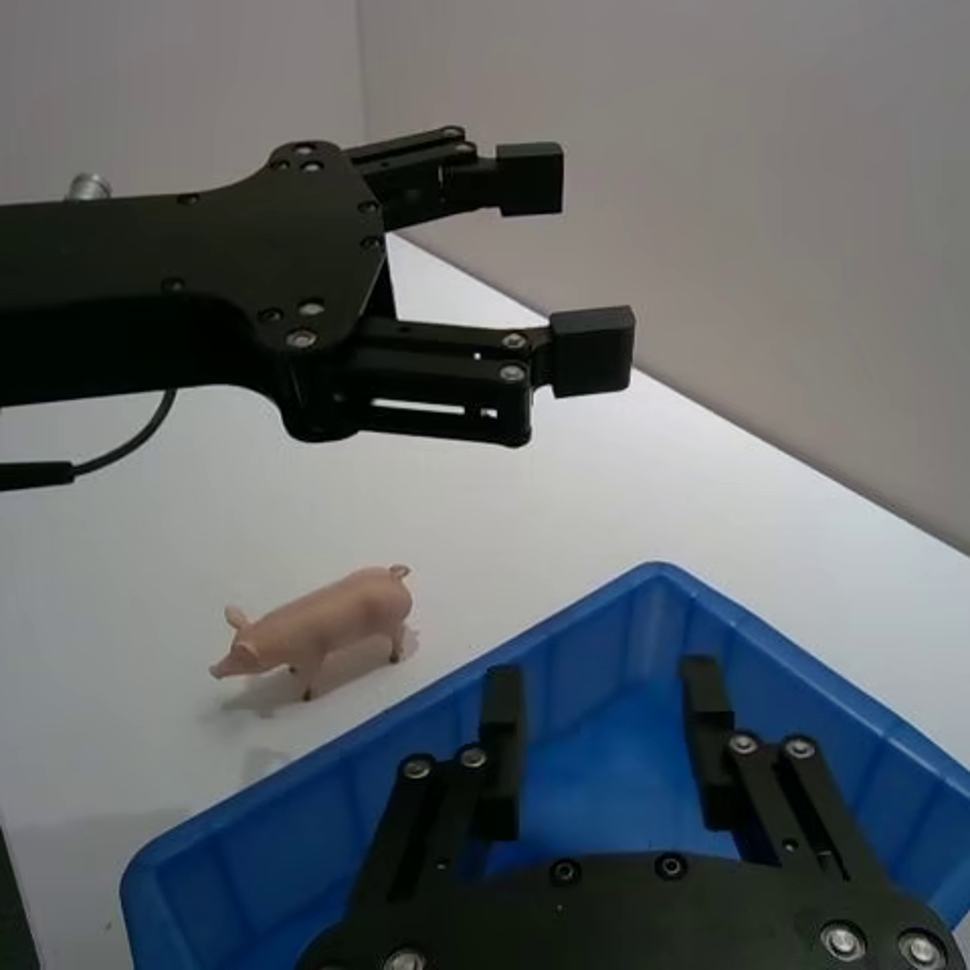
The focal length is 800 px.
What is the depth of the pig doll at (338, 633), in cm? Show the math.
True size ≈ 9.1 cm
Edge pixels: (210, 670), (412, 612)
Size in the image = √((412 - 210)² + (670 - 612)²) = 210 px
Distance = focal length · true size / size in the image = 800 · 9.1 / 210 = 34.7 cm
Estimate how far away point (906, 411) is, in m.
0.505
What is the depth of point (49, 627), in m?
0.400
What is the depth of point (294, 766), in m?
0.264
